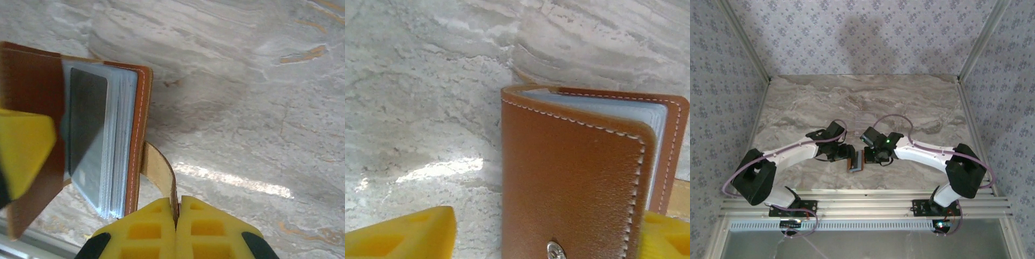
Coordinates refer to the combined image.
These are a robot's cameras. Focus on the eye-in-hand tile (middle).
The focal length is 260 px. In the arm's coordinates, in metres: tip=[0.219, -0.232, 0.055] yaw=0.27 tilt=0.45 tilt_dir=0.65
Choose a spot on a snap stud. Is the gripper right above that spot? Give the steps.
Snap stud: at (556, 253)
Where the gripper would land: (534, 220)
Error right in the image ≈ 0.005 m
Error up in the image ≈ -0.010 m
Image right, in the arm's axes = (cos(yaw), sin(yaw)) = (cos(0.27), sin(0.27)) = (0.964, 0.267)
Image up, in the arm's axes = (-sin(yaw), cos(yaw)) = (-0.267, 0.964)
Move = error right · image right + error up · image up = 0.005 · (0.964, 0.267) + (-0.010) · (-0.267, 0.964) = (0.007, -0.008) m
Goal = tip + move = (0.219, -0.232) + (0.007, -0.008) = (0.226, -0.240) m
Distance to move = √(0.007² + (-0.008)²) = 0.011 m
Lined up (within 0.02 m)? 0.011 < 0.02, so yes
